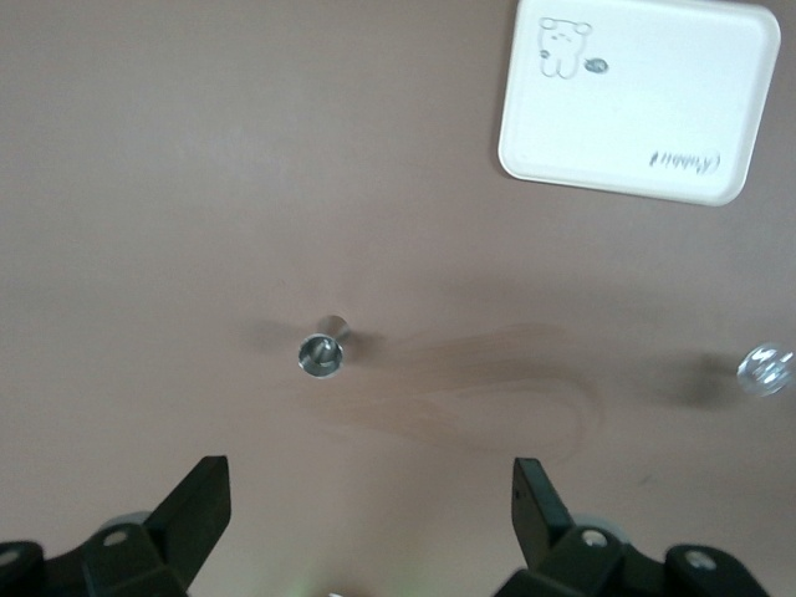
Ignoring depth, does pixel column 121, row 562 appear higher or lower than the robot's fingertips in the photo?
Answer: Lower.
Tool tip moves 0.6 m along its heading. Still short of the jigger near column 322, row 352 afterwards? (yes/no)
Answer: No.
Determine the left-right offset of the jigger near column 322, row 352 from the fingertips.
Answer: Left 0.075 m.
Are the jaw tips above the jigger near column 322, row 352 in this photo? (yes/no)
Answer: No.
